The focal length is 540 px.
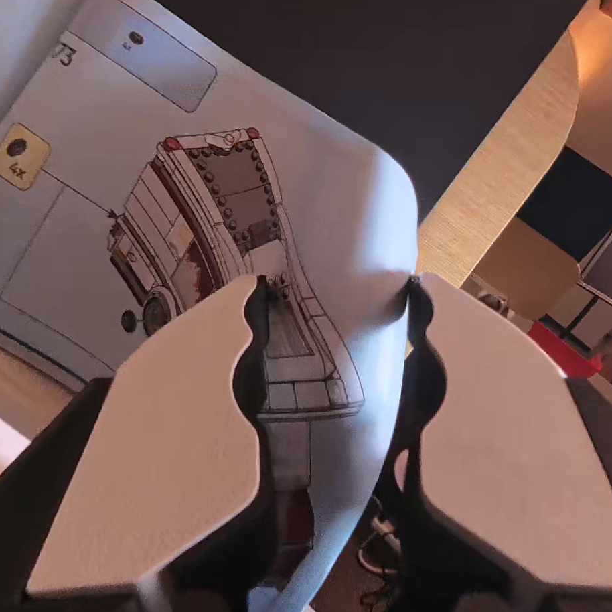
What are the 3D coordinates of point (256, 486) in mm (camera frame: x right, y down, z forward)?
(-6, 25, 74)

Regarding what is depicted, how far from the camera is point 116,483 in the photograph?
0.076 meters

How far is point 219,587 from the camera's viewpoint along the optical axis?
7.1cm

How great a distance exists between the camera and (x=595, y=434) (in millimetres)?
79

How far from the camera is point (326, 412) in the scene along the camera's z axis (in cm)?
14.1

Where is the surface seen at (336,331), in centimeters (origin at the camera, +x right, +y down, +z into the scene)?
(0.9, 0.7, 14.1)

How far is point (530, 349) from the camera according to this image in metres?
0.097

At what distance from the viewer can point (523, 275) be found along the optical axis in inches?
55.43

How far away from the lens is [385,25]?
0.186 m

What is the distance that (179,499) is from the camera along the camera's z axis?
0.073 metres

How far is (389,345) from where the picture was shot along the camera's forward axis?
0.139 m
